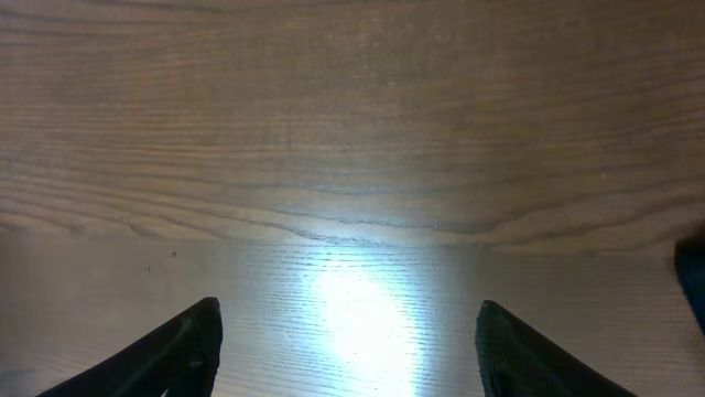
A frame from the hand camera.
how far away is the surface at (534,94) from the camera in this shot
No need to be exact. Estimated at 259 mm.
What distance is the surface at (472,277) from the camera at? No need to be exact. Around 299 mm.
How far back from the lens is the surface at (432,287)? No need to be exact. Approximately 308 mm.
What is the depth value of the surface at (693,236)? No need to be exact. The camera is 257 mm from the surface at (693,236).
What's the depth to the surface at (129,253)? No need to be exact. Looks like 372 mm.
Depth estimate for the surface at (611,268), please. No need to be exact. The camera is 273 mm from the surface at (611,268).
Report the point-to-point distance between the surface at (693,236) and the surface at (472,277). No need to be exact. I'd say 157 mm.
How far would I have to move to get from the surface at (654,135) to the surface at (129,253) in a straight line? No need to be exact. roughly 472 mm
